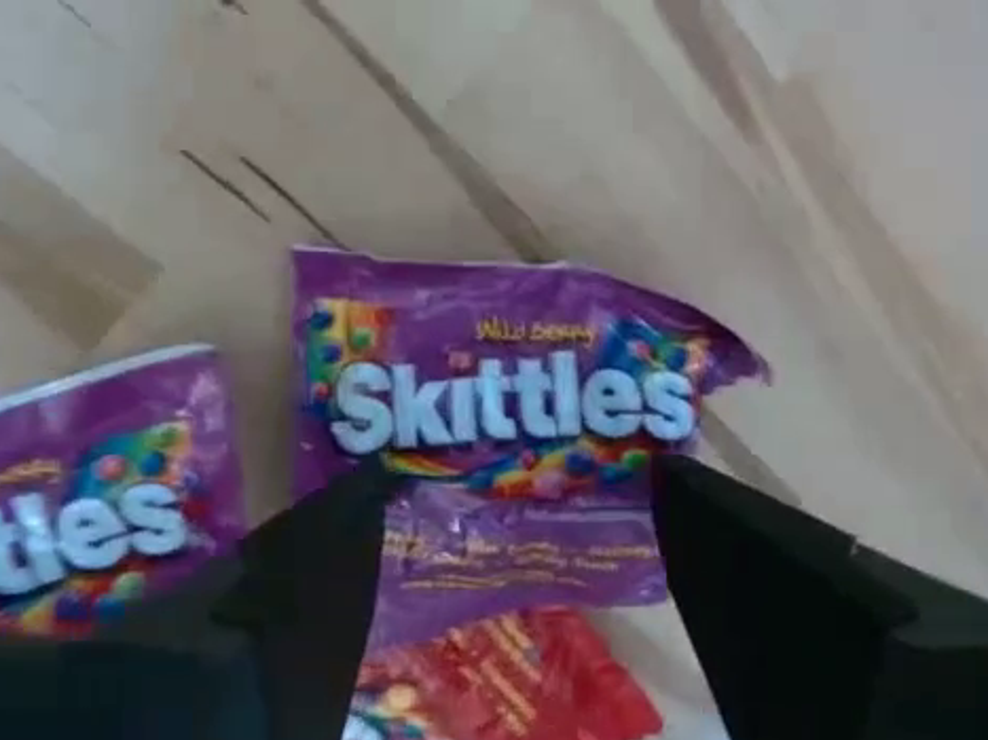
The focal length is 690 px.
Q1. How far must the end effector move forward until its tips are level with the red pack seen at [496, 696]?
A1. 7 mm.

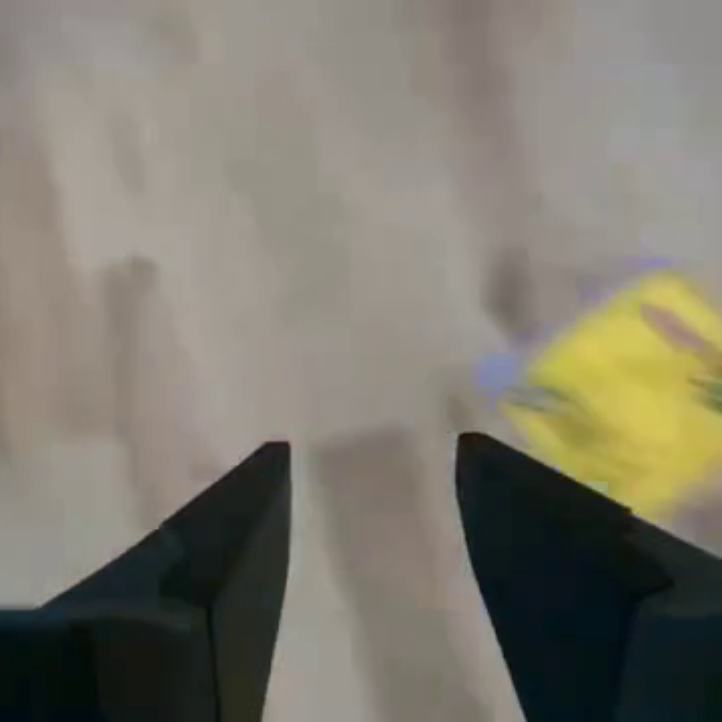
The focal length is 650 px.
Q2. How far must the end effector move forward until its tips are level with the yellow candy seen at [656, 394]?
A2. 122 mm.

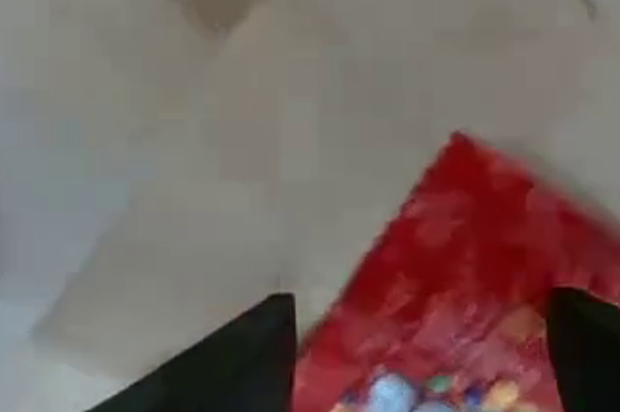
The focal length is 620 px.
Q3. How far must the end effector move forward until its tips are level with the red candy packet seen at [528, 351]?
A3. 6 mm.

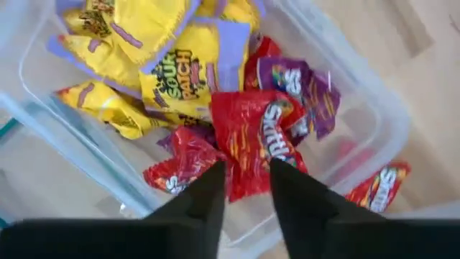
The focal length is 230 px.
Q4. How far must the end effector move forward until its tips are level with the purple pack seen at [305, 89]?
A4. 62 mm.

